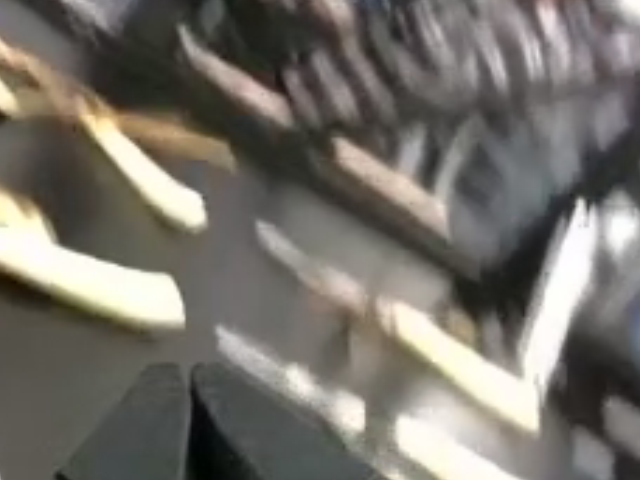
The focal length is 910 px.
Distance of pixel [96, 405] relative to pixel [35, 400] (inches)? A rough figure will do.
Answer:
1 inch
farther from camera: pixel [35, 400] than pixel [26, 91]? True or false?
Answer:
False
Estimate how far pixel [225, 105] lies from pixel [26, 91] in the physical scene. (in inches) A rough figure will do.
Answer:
9 inches
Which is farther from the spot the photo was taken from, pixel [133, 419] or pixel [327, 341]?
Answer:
Pixel [327, 341]
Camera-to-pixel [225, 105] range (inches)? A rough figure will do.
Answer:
29 inches
